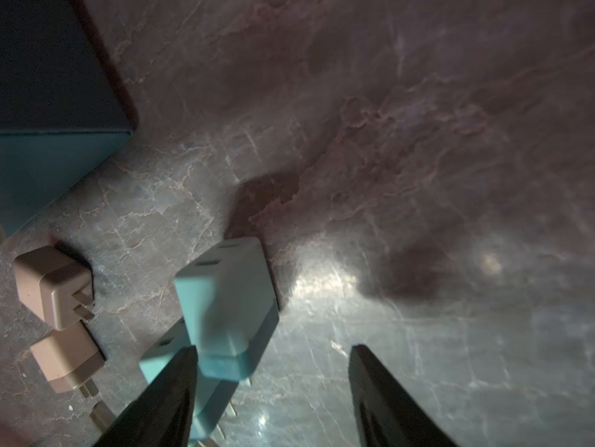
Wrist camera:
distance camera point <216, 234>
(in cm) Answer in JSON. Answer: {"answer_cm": 13.1}
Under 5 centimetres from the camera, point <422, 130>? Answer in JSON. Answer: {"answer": false}
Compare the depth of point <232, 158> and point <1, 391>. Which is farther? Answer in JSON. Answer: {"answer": "point <1, 391>"}
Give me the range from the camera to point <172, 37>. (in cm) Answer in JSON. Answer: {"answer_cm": 10.5}
